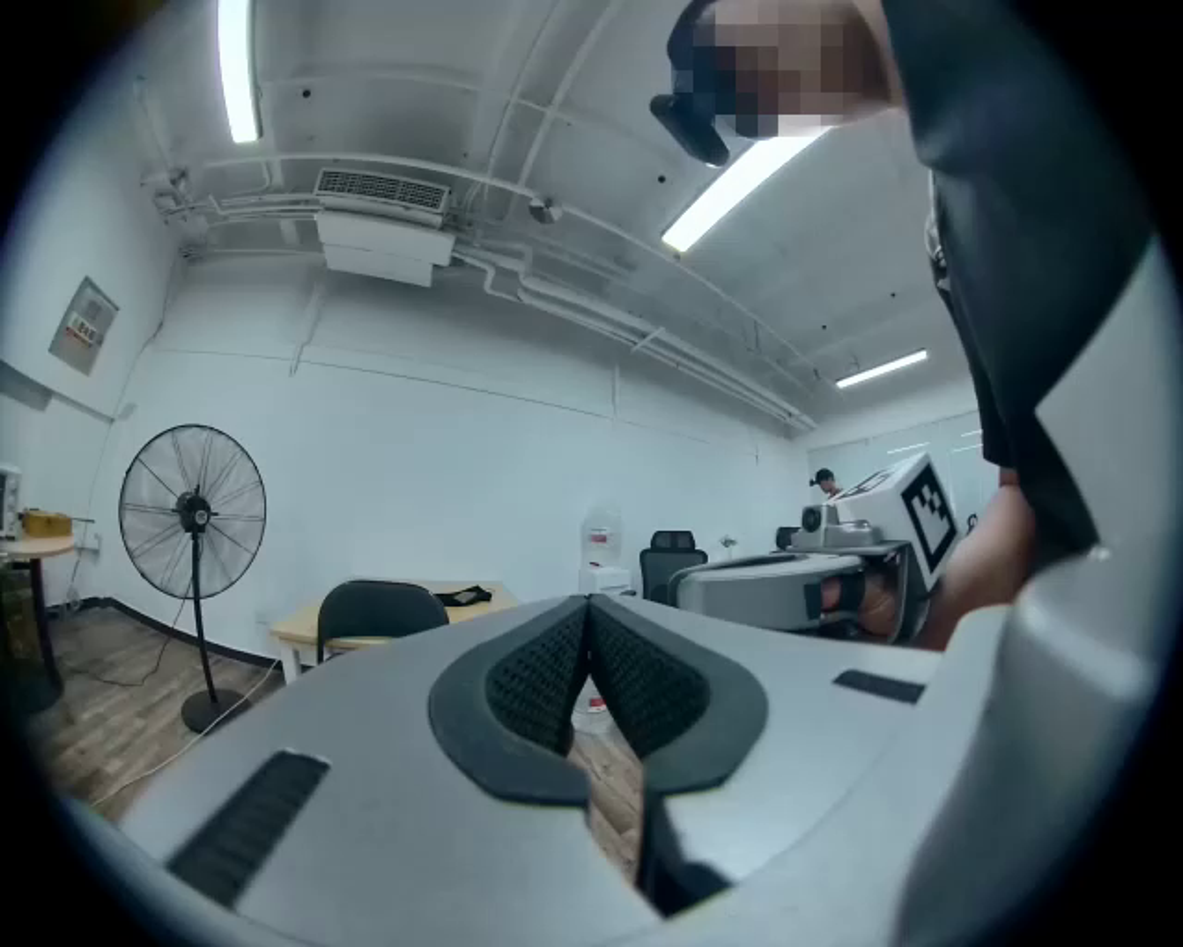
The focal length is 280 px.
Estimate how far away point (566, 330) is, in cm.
262.9
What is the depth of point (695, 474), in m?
3.128
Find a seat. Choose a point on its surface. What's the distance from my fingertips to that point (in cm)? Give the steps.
Where the fingertips would meet: pixel (608, 595), depth ≈ 11.0 cm
Seat: pixel (671, 550), depth ≈ 222.9 cm
Ahead = object depth - fingertip depth = 222.9 - 11.0 = 211.9 cm
Right of the fingertips ≈ 67.8 cm
Down from the fingertips ≈ 63.8 cm
Distance = sqrt(ahead^2 + right^2 + down^2) = sqrt(211.9^2 + 67.8^2 + 63.8^2) = 231.4 cm
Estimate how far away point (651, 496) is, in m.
2.745
